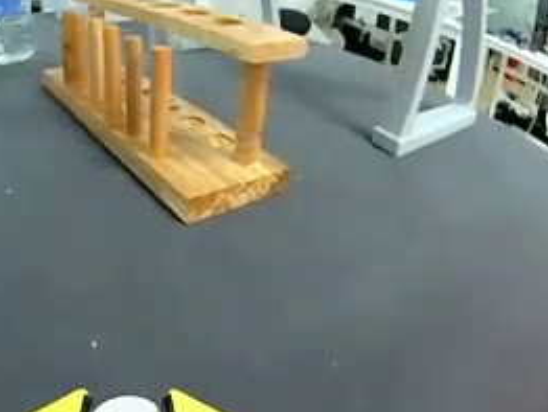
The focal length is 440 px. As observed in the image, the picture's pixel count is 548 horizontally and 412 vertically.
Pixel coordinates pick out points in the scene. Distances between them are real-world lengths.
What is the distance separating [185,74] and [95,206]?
9.15 inches

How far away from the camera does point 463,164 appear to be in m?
0.329

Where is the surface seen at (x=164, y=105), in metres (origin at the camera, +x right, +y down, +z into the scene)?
(-0.054, -0.052, 0.216)

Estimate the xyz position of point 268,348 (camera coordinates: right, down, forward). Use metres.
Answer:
(0.000, 0.052, 0.158)

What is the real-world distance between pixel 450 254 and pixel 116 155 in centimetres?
20.3

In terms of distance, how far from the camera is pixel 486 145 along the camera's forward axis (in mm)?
376

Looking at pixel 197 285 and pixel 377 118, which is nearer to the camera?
pixel 197 285

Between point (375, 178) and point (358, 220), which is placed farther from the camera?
point (375, 178)

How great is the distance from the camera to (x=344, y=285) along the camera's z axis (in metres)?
0.194

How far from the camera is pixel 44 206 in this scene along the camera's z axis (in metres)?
0.204

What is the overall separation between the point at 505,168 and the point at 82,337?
0.345 metres

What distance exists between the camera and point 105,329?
0.150 metres

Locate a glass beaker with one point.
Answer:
(7, 24)

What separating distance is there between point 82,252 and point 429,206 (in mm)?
202

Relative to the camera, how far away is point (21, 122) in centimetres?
28.2

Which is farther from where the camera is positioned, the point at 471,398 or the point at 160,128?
the point at 160,128

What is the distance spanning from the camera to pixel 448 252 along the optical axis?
9.04 inches

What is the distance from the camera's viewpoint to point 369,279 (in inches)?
7.87
